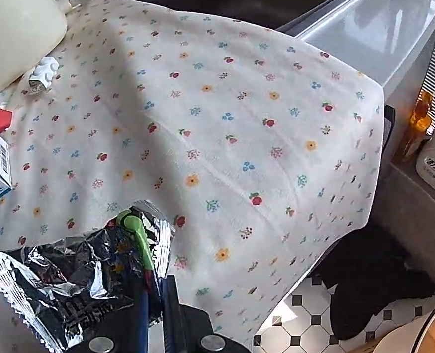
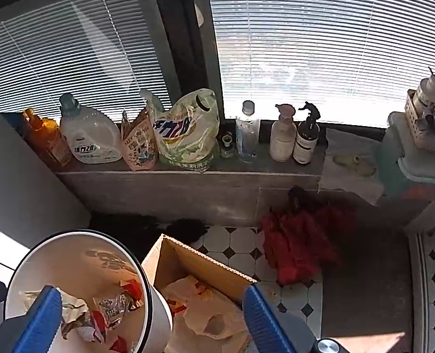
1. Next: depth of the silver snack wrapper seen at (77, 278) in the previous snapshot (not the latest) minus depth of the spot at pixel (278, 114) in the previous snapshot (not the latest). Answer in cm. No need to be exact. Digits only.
-9
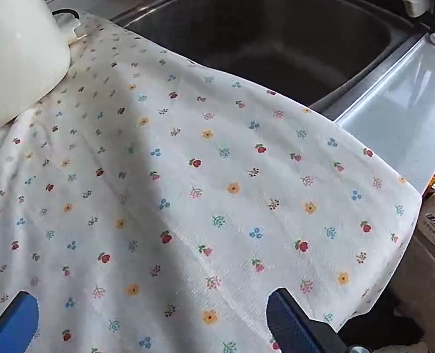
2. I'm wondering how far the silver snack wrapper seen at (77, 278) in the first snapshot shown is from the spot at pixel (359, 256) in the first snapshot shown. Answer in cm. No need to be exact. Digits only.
108
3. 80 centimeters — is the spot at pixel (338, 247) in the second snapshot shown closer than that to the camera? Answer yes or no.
no
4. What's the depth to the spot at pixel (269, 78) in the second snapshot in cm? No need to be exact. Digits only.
71
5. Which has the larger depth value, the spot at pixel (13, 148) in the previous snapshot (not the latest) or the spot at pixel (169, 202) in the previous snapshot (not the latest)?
spot at pixel (169, 202) in the previous snapshot (not the latest)
